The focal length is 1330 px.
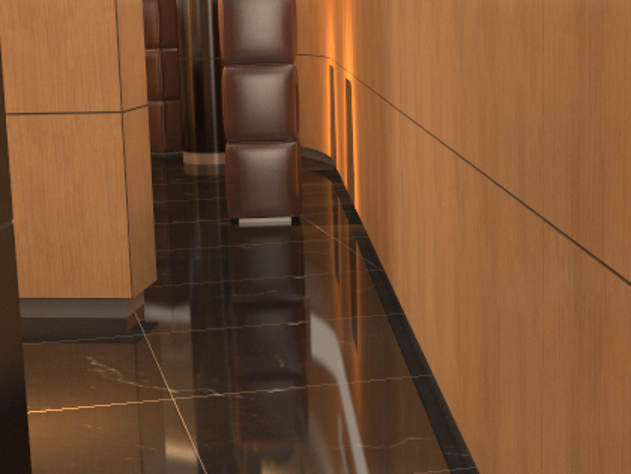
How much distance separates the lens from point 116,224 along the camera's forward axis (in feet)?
19.4

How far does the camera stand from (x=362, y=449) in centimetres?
416

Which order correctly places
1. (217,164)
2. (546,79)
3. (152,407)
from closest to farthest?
(546,79)
(152,407)
(217,164)

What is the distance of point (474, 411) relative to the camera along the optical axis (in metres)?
3.68

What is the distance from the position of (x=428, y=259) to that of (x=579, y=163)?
2.27 metres

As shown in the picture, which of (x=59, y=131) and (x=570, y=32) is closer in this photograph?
(x=570, y=32)

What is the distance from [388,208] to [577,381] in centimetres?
372

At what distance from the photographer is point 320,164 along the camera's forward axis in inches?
458

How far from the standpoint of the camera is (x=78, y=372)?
5147 mm

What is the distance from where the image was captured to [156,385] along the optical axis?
4.93 meters

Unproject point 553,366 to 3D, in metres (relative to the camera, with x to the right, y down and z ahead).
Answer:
(0.47, 0.25, 2.61)

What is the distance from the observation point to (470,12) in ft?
11.5

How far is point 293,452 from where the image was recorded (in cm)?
415

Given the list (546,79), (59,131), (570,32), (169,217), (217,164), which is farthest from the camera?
(217,164)

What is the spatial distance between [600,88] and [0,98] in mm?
1270

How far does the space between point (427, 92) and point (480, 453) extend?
1.40 metres

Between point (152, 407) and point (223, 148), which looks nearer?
point (152, 407)

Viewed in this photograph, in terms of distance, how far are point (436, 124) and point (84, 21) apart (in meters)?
2.11

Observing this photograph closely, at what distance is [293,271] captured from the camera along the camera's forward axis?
6985mm

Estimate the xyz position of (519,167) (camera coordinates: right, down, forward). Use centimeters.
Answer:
(44, -15, 290)

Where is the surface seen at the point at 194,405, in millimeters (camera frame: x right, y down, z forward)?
(-425, 592, 4671)

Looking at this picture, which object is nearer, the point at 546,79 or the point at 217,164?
the point at 546,79

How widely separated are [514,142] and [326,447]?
1566mm
